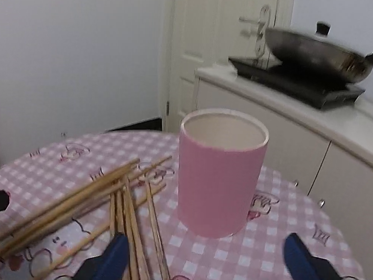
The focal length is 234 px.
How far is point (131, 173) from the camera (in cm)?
30.9
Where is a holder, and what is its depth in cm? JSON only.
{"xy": [219, 177], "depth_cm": 19.2}
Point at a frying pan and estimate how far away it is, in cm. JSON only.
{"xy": [316, 49], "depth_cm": 41.7}
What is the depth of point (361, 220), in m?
0.344
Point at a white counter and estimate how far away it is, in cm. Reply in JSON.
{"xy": [338, 125], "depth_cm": 37.8}
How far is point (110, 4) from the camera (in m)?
1.097
